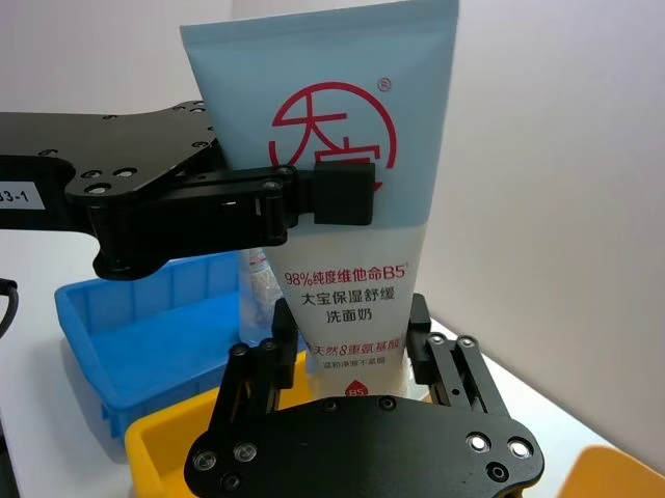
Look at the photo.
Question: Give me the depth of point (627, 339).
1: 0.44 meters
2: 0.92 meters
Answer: 1: 0.44 meters

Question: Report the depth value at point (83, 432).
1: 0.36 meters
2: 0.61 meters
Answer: 1: 0.36 meters

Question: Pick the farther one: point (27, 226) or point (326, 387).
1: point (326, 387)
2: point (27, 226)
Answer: 1: point (326, 387)

